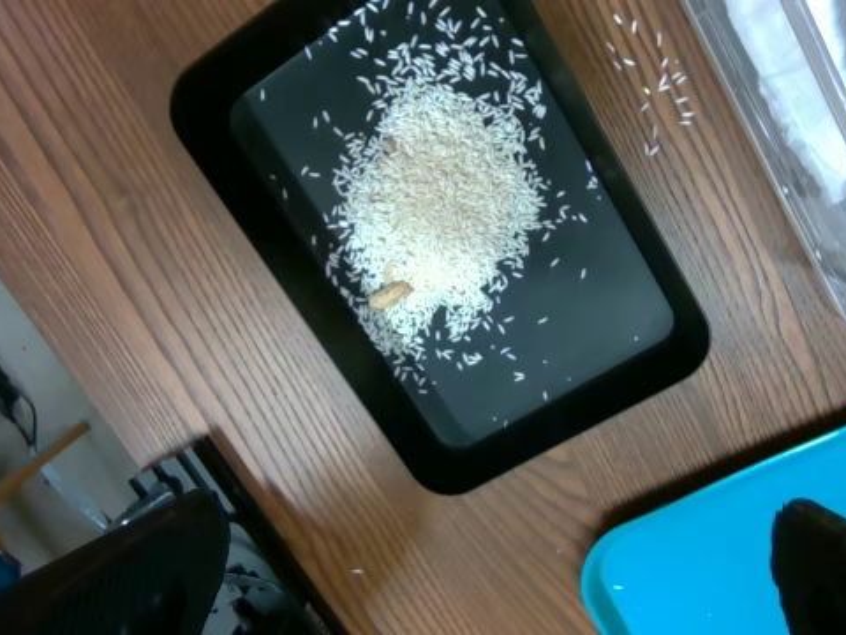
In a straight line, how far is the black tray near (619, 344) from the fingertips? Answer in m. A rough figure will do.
Distance is 0.26 m.
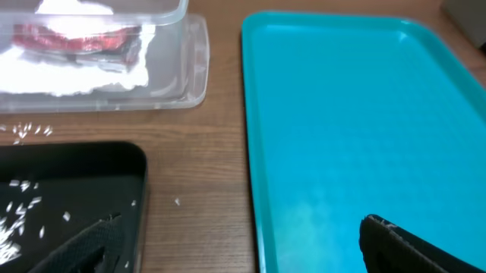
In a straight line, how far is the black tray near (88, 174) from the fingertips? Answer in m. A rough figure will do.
Distance is 0.18 m.
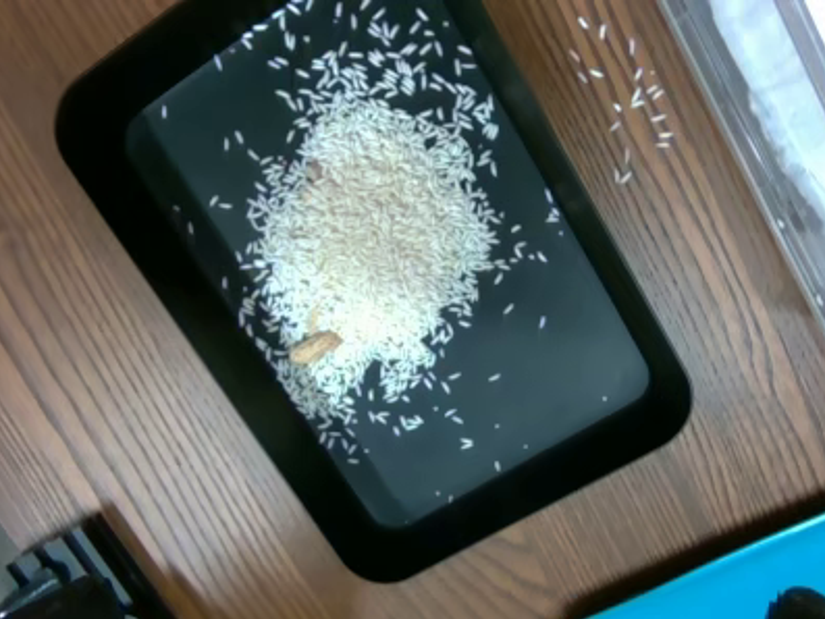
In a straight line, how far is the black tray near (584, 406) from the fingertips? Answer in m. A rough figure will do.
Distance is 0.26 m.
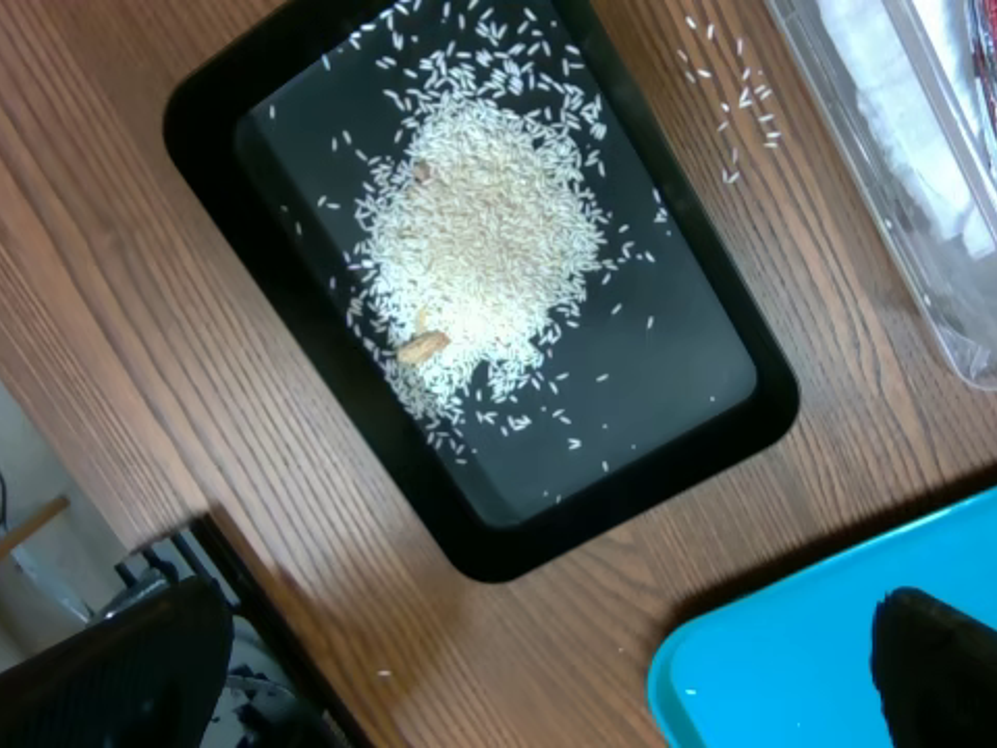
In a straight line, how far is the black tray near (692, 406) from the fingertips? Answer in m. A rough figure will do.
Distance is 0.26 m.
